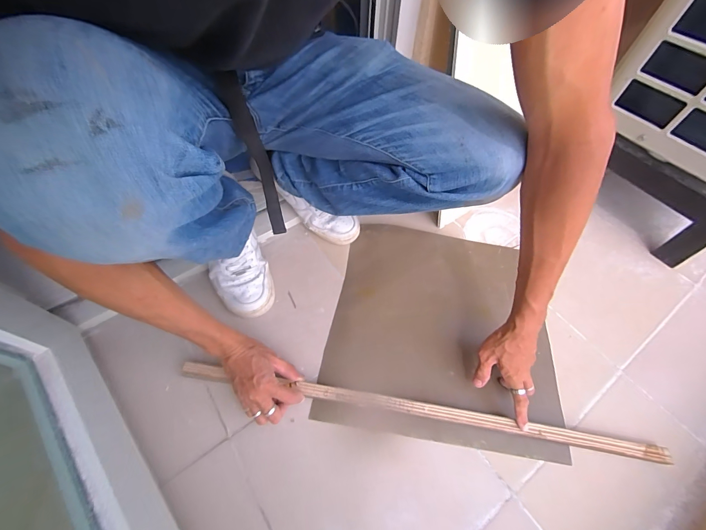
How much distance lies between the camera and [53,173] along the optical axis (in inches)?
5.52

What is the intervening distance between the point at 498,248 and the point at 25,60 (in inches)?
28.28

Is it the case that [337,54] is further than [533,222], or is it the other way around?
[337,54]

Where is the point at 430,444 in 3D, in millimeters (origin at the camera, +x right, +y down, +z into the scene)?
(119, 277, 475)

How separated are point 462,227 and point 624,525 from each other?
553 millimetres

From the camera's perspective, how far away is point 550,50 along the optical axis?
0.732ft

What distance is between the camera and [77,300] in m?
0.549

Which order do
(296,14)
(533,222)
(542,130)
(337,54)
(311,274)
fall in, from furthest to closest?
1. (311,274)
2. (337,54)
3. (533,222)
4. (542,130)
5. (296,14)

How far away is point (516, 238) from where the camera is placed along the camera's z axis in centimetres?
69.9

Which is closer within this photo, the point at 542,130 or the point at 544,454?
the point at 542,130

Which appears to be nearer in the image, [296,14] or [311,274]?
[296,14]

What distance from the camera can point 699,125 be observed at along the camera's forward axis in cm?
53.6

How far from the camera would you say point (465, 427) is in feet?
1.631

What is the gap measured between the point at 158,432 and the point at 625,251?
3.221 ft

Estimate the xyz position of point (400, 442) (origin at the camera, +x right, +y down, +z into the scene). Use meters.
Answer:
(0.074, 0.275, 0.478)

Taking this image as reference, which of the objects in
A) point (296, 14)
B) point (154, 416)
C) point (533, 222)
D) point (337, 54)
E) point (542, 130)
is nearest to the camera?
point (296, 14)

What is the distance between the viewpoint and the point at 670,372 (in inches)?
22.13

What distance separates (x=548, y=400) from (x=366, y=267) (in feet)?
1.302

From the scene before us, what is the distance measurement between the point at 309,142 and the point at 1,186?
0.367 m

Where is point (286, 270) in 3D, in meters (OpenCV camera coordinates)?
(-0.136, 0.011, 0.638)

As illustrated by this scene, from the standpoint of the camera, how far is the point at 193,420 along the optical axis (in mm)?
485

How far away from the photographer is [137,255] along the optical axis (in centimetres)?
20.1

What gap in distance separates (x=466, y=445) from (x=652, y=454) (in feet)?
0.940
